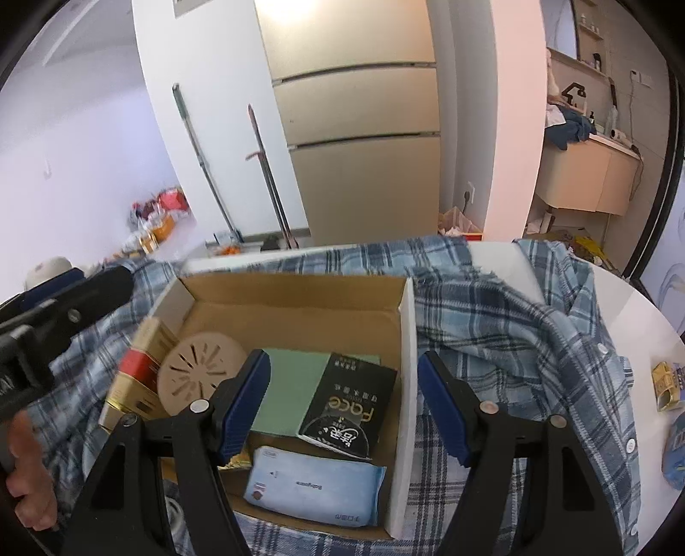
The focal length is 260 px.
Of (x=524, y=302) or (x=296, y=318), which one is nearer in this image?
(x=524, y=302)

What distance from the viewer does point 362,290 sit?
220 millimetres

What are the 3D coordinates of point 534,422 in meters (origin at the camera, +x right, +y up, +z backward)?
(0.067, -0.047, -0.063)

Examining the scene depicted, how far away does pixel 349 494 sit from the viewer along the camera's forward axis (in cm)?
11.3

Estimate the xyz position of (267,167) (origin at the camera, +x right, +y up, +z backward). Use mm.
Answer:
(-324, 519, -1040)

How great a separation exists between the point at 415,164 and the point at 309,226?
480 millimetres

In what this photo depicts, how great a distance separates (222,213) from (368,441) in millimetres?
1744

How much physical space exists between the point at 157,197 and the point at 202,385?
3119 mm

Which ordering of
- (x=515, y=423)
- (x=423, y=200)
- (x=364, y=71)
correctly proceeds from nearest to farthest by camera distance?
(x=515, y=423), (x=364, y=71), (x=423, y=200)

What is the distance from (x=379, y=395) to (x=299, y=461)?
0.217 ft

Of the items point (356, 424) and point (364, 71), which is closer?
point (356, 424)

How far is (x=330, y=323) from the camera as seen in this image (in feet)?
0.753

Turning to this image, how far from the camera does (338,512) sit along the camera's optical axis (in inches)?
4.15

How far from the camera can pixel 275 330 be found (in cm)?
23.2

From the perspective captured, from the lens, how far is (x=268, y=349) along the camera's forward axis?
0.211 meters

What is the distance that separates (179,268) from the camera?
332mm

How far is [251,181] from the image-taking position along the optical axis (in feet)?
4.671

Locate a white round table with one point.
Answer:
(620, 299)

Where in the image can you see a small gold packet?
(668, 385)
